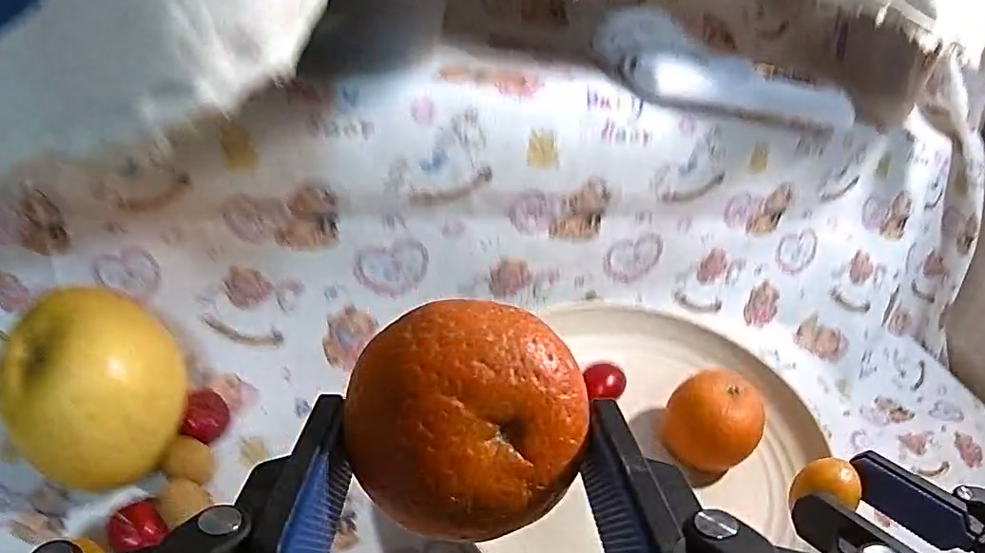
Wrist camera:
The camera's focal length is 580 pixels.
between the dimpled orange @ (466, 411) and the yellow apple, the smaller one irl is the dimpled orange.
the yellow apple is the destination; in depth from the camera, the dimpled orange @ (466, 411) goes farther
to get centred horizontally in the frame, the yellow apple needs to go right.
